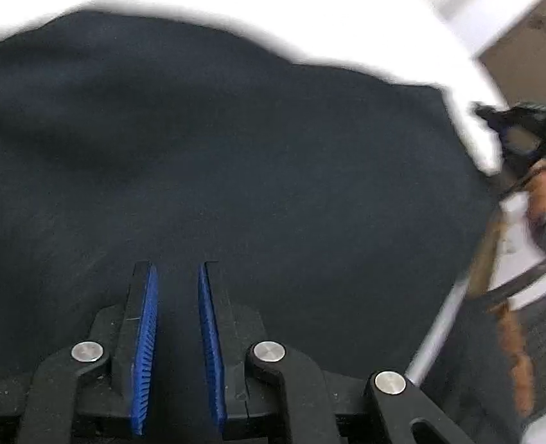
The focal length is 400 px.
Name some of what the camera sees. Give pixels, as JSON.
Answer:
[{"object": "dark pants", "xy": [73, 197]}]

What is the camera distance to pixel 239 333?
0.327 feet

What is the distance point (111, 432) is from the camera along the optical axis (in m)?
0.069

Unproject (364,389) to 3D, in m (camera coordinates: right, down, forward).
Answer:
(0.023, 0.039, 0.085)

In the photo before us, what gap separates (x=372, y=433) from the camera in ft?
0.242

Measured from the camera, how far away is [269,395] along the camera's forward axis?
0.262 ft

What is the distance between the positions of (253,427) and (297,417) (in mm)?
13

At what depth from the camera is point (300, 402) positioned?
0.073m

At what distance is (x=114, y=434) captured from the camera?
2.73 inches

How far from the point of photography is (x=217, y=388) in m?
0.080

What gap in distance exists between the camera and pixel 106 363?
78 mm

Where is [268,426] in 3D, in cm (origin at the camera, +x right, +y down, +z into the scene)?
(0.1, 4.3, 7.7)
